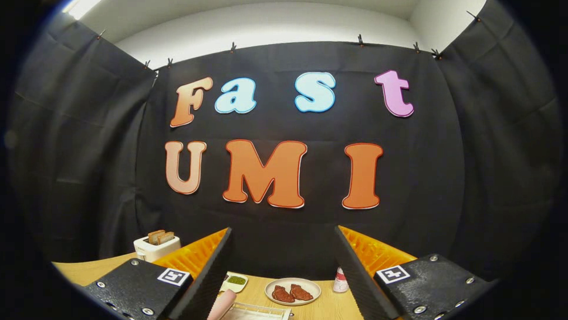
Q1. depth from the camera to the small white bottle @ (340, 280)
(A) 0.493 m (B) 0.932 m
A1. A

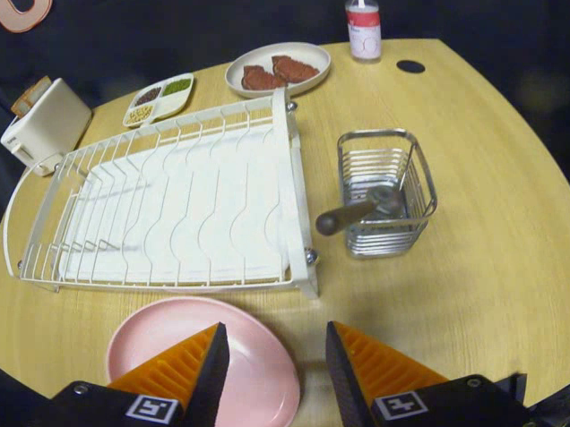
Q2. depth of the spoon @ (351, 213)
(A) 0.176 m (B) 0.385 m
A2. A

